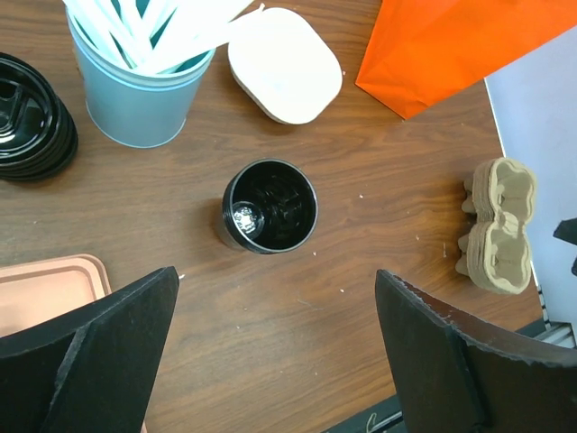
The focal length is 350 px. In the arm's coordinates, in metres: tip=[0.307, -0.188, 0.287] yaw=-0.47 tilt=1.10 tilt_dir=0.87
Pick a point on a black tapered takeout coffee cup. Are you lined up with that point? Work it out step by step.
Black tapered takeout coffee cup: pixel (269, 214)
Where the gripper would land if lowered vertically: (180, 287)
Gap right in the image ≈ 0.088 m
Gap up in the image ≈ 0.084 m
Image right, in the arm's axes = (cos(yaw), sin(yaw)) = (cos(-0.47), sin(-0.47)) = (0.892, -0.453)
Image up, in the arm's axes = (-sin(yaw), cos(yaw)) = (0.453, 0.892)
Move = gap right * image right + gap up * image up = 0.088 * (0.892, -0.453) + 0.084 * (0.453, 0.892) = (0.117, 0.035) m
Target = tip + move = (0.307, -0.188) + (0.117, 0.035) = (0.424, -0.153) m
Distance to move = sqrt(0.117^2 + 0.035^2) = 0.122 m
Lined up (within 0.02 m)? 0.122 >= 0.02, so no
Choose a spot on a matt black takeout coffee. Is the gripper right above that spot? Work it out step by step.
Matt black takeout coffee: pixel (39, 137)
Where the gripper would land if lowered vertically: (180, 287)
Gap right in the image ≈ -0.134 m
Gap up in the image ≈ 0.118 m
Image right, in the arm's axes = (cos(yaw), sin(yaw)) = (cos(-0.47), sin(-0.47)) = (0.892, -0.453)
Image up, in the arm's axes = (-sin(yaw), cos(yaw)) = (0.453, 0.892)
Move = gap right * image right + gap up * image up = -0.134 * (0.892, -0.453) + 0.118 * (0.453, 0.892) = (-0.066, 0.166) m
Target = tip + move = (0.307, -0.188) + (-0.066, 0.166) = (0.241, -0.022) m
Distance to move = sqrt((-0.066)^2 + 0.166^2) = 0.179 m
Lined up (within 0.02 m)? 0.179 >= 0.02, so no
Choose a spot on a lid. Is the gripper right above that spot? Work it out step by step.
Lid: pixel (285, 67)
Where the gripper would land if lowered vertically: (180, 287)
Gap right in the image ≈ 0.114 m
Gap up in the image ≈ 0.295 m
Image right, in the arm's axes = (cos(yaw), sin(yaw)) = (cos(-0.47), sin(-0.47)) = (0.892, -0.453)
Image up, in the arm's axes = (-sin(yaw), cos(yaw)) = (0.453, 0.892)
Move = gap right * image right + gap up * image up = 0.114 * (0.892, -0.453) + 0.295 * (0.453, 0.892) = (0.235, 0.211) m
Target = tip + move = (0.307, -0.188) + (0.235, 0.211) = (0.542, 0.023) m
Distance to move = sqrt(0.235^2 + 0.211^2) = 0.316 m
Lined up (within 0.02 m)? 0.316 >= 0.02, so no
